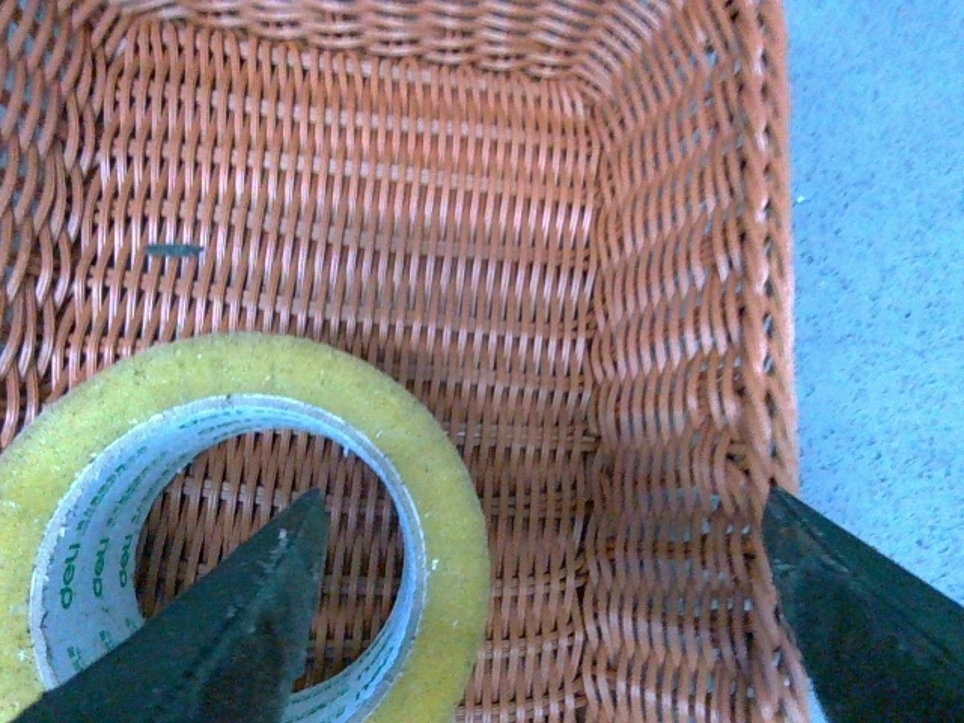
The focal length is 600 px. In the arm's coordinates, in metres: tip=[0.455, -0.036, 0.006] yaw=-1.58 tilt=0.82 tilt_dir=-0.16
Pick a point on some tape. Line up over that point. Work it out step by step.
Tape: pixel (437, 497)
Where the gripper would land: (489, 513)
Gap right in the image ≈ -0.012 m
Gap up in the image ≈ 0.004 m
Image right, in the arm's axes = (cos(yaw), sin(yaw)) = (cos(-1.58), sin(-1.58)) = (-0.009, -1.000)
Image up, in the arm's axes = (-sin(yaw), cos(yaw)) = (1.000, -0.009)
Move = gap right × image right + gap up × image up = -0.012 × (-0.009, -1.000) + 0.004 × (1.000, -0.009) = (0.004, 0.012) m
Goal = tip + move = (0.455, -0.036) + (0.004, 0.012) = (0.459, -0.024) m
Distance to move = √(0.004² + 0.012²) = 0.013 m
Lined up before the move (within 0.02 m)? 0.013 < 0.02, so yes
